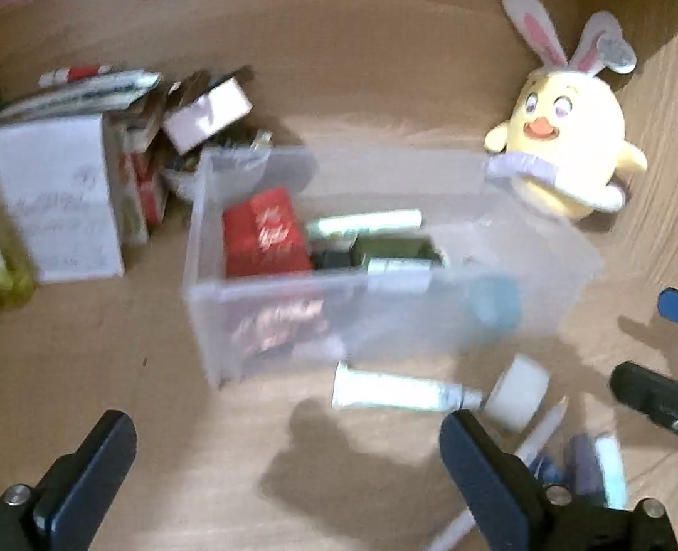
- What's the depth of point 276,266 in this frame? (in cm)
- Around 24.2 cm
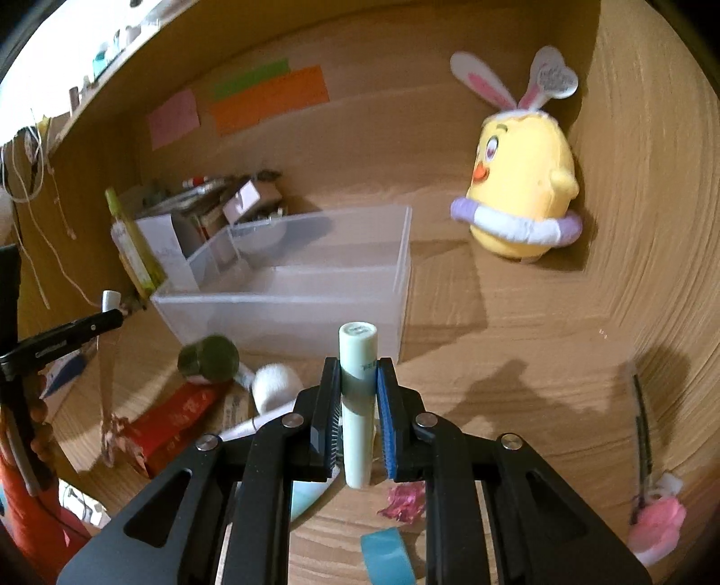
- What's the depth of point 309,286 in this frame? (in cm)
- Around 33.2 cm
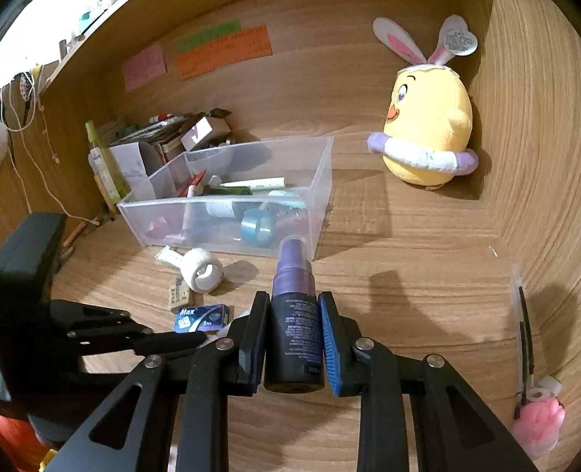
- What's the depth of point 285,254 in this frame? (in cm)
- Around 13.6 cm
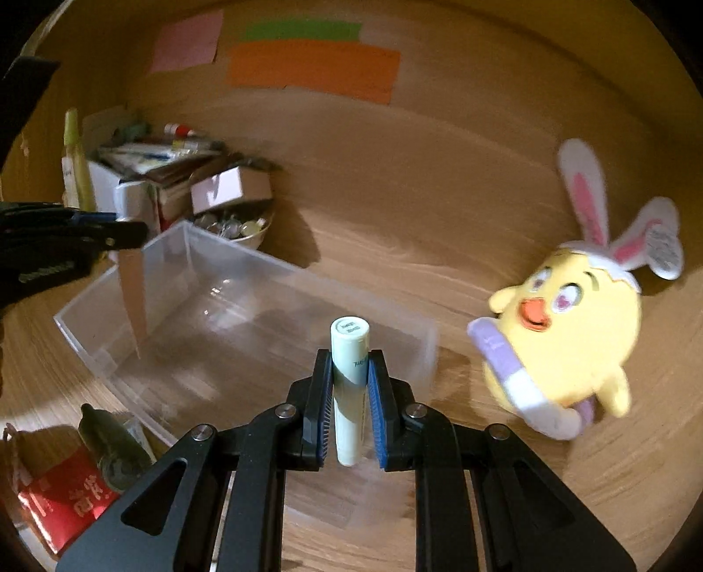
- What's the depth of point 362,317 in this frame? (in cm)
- Around 21.8 cm
